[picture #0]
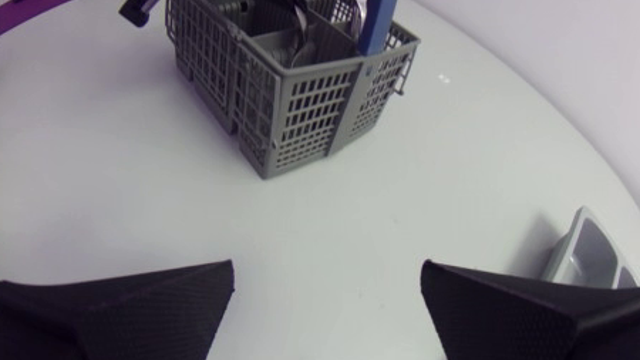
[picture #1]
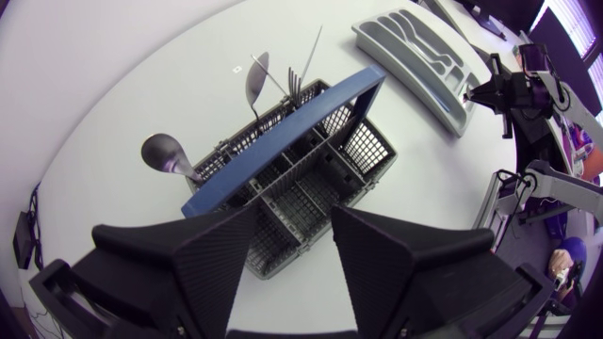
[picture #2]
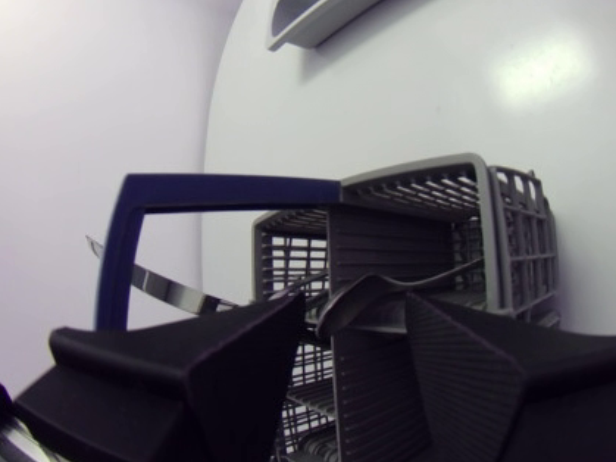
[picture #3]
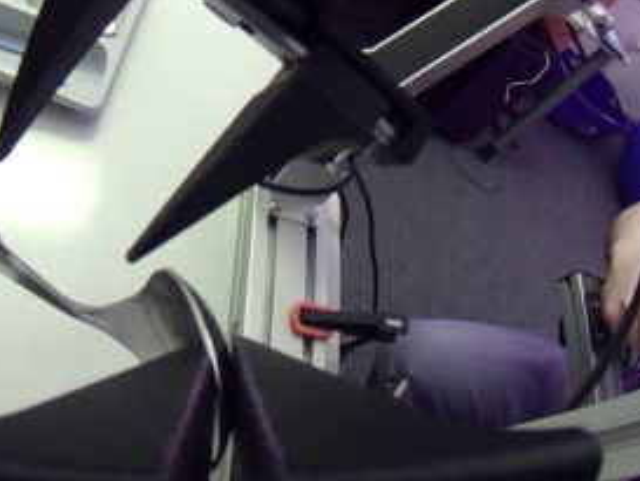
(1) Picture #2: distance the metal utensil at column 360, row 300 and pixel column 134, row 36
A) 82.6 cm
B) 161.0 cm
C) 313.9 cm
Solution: A) 82.6 cm
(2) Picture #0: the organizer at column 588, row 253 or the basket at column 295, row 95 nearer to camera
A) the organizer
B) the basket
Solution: B) the basket
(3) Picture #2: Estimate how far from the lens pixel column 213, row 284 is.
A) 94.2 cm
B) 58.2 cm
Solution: B) 58.2 cm
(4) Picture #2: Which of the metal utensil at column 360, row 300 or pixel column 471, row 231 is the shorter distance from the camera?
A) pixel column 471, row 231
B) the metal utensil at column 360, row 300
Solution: B) the metal utensil at column 360, row 300
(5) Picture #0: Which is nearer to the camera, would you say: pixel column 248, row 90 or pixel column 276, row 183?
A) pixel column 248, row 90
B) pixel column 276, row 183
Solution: A) pixel column 248, row 90
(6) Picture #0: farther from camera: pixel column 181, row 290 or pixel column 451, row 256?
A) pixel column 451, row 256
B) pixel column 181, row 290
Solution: A) pixel column 451, row 256
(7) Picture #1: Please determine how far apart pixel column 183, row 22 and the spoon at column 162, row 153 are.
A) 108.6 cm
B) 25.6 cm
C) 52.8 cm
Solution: C) 52.8 cm
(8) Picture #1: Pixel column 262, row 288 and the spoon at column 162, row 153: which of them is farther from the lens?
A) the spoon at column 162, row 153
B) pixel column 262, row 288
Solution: B) pixel column 262, row 288
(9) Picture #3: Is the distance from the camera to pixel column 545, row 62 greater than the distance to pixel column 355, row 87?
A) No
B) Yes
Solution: B) Yes
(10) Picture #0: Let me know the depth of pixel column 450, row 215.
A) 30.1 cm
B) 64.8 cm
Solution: A) 30.1 cm
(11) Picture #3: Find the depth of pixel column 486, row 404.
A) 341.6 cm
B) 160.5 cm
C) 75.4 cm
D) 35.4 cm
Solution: C) 75.4 cm
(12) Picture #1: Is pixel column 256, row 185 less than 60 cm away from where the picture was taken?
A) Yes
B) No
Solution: A) Yes
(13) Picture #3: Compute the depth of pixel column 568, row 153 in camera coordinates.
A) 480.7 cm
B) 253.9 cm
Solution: B) 253.9 cm
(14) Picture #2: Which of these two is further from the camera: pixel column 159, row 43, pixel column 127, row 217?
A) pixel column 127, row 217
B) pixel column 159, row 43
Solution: B) pixel column 159, row 43
